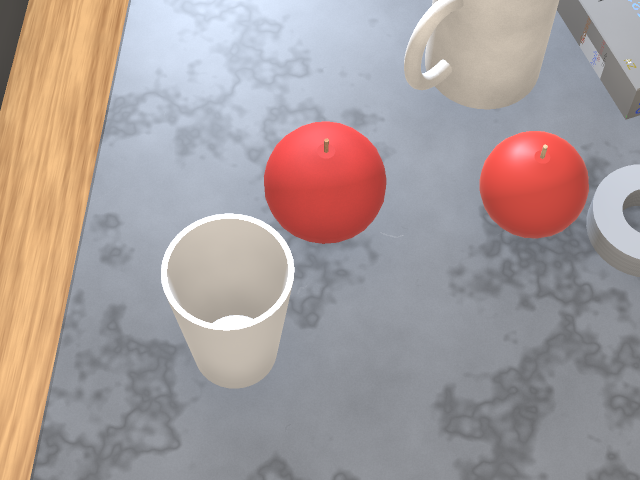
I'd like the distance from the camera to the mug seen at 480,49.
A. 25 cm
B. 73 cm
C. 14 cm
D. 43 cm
B.
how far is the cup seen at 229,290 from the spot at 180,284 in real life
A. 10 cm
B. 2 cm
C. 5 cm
C.
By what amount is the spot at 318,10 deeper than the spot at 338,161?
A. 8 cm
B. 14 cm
B.
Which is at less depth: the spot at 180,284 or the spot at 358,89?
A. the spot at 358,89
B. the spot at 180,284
B.
